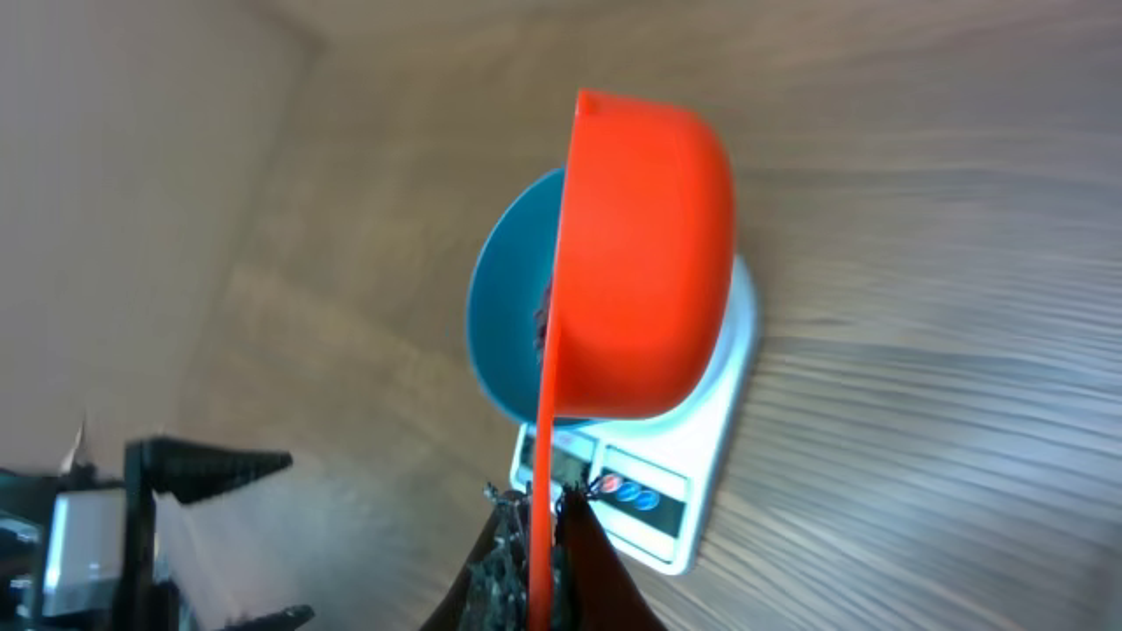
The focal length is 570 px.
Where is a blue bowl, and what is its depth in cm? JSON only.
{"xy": [512, 274], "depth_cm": 40.9}
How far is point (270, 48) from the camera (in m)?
0.868
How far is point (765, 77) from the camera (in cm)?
41.4
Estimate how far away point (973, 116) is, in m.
0.324
